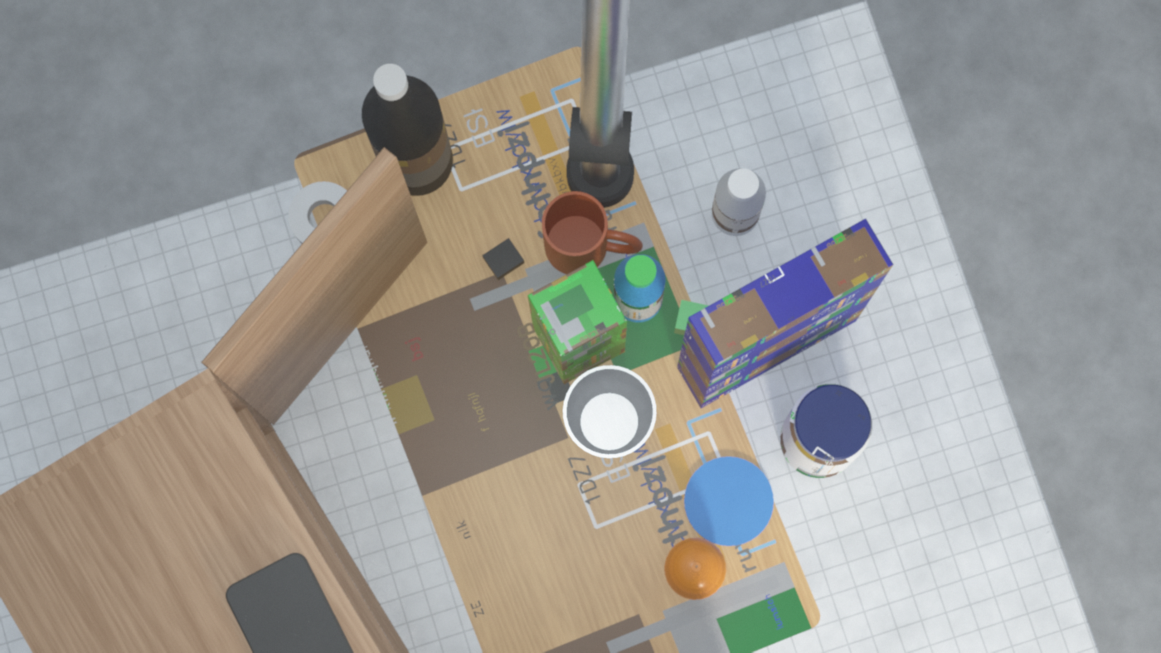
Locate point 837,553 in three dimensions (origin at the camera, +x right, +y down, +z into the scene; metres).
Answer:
(0.259, 0.229, 2.244)

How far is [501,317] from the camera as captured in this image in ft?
7.503

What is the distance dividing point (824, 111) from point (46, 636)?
0.964 m

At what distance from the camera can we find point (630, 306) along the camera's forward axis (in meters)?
2.202

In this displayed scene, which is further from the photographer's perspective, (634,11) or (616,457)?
(634,11)

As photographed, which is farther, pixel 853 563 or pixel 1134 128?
pixel 1134 128

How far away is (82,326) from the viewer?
2.290m

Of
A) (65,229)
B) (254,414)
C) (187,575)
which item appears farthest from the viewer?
(65,229)

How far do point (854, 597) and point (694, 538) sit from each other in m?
0.175

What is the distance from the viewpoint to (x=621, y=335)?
2.163m

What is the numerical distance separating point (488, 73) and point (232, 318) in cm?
80.0

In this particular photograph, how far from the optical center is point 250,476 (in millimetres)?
1896

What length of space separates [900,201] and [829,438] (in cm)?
31.4

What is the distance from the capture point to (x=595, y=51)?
1.964m

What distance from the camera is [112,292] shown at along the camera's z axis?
7.530 ft

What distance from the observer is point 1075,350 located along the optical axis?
9.546ft

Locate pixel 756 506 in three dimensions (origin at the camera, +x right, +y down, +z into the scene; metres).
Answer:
(0.178, 0.182, 2.248)

